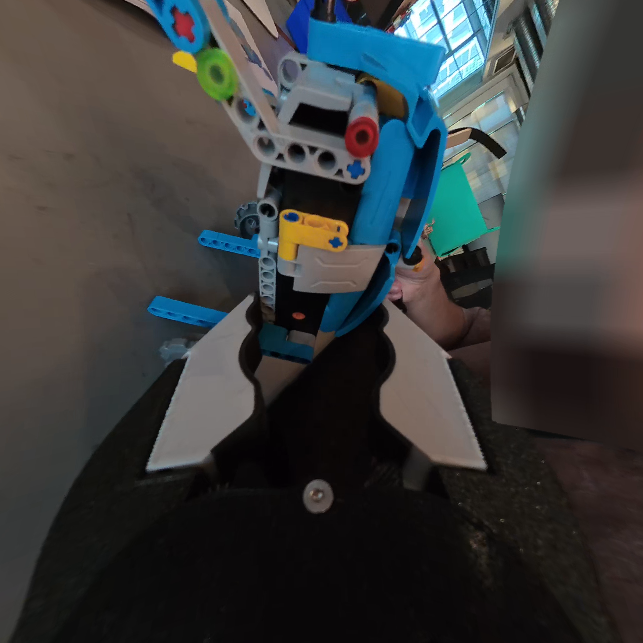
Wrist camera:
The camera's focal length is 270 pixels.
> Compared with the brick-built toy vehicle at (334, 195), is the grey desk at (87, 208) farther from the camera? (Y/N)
Y
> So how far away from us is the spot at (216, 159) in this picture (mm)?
225
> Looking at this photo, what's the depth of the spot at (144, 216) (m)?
0.155
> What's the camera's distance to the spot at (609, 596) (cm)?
16.1
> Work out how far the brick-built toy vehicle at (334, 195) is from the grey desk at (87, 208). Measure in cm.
12.9
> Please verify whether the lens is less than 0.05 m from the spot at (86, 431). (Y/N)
N
